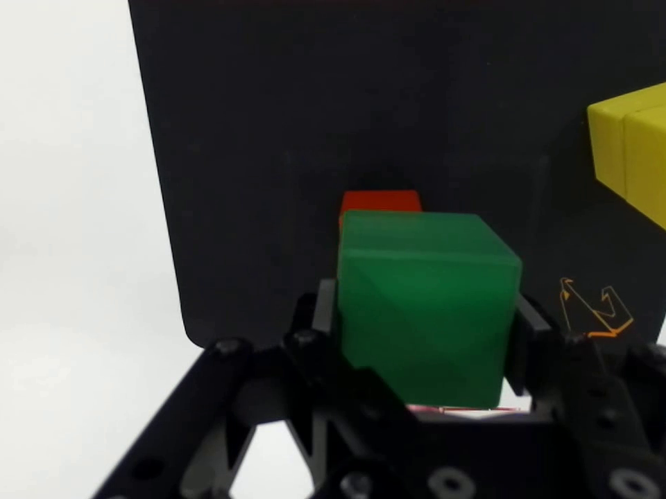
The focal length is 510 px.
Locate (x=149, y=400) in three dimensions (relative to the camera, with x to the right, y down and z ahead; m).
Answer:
(-0.172, 0.142, 0.474)

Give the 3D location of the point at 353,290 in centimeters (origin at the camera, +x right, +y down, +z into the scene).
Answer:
(0.6, 1.2, 15.2)

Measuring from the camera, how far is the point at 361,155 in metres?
0.34

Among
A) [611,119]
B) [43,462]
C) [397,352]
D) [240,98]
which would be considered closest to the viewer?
[397,352]

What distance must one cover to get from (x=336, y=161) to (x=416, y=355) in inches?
8.50

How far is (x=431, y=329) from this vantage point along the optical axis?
152 millimetres

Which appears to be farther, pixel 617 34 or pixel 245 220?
pixel 245 220

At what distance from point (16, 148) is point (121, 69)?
4.25 inches

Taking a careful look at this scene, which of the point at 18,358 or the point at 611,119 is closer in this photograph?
the point at 611,119

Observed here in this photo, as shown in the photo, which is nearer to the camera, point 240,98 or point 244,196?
point 240,98

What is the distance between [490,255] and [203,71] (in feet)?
0.83

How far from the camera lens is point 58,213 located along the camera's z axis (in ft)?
1.29

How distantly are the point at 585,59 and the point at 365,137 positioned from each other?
13.9 centimetres

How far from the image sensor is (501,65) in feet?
1.02

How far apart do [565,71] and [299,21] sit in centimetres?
16.5

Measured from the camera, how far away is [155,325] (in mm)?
433

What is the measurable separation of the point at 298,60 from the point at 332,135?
5.2cm

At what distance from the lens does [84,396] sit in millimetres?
479

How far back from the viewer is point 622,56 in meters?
0.30

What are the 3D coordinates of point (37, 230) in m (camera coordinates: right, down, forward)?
(-0.235, -0.015, 0.401)

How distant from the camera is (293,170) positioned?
1.163 feet

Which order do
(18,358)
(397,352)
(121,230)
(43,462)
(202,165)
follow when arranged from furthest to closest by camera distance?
(43,462)
(18,358)
(121,230)
(202,165)
(397,352)

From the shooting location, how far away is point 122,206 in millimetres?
384
